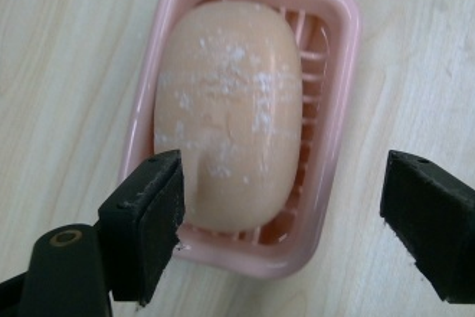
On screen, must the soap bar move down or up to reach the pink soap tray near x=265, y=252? down
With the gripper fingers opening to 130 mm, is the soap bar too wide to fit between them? no
